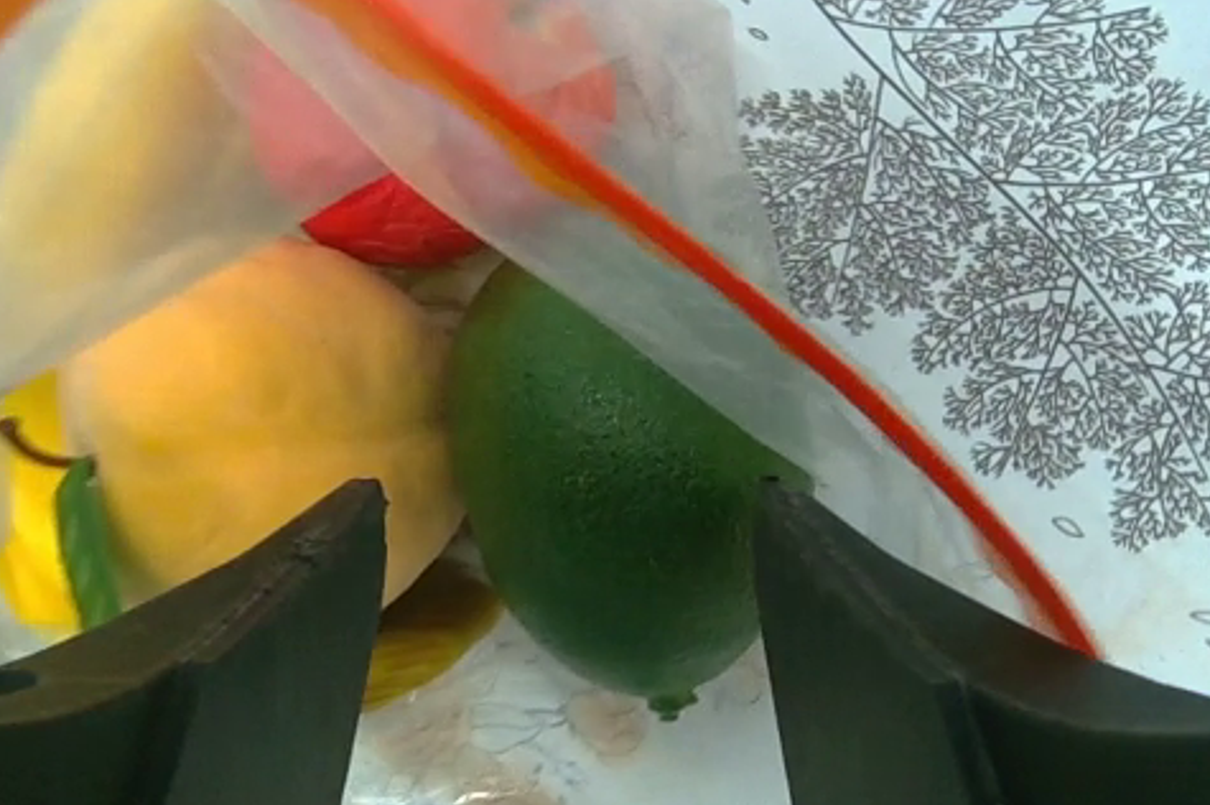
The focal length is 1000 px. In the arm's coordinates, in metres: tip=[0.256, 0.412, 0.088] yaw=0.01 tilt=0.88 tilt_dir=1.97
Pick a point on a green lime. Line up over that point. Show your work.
Green lime: at (602, 467)
Where the gripper would land: (609, 486)
Gap right in the image ≈ -0.001 m
Gap up in the image ≈ 0.003 m
Image right, in the arm's axes = (cos(yaw), sin(yaw)) = (cos(0.01), sin(0.01)) = (1.000, 0.010)
Image up, in the arm's axes = (-sin(yaw), cos(yaw)) = (-0.010, 1.000)
Move = gap right × image right + gap up × image up = -0.001 × (1.000, 0.010) + 0.003 × (-0.010, 1.000) = (-0.001, 0.003) m
Target = tip + move = (0.256, 0.412) + (-0.001, 0.003) = (0.255, 0.415) m
Length of the move = √((-0.001)² + 0.003²) = 0.003 m
Lined up to begin with (within 0.02 m)? 0.003 < 0.02, so yes
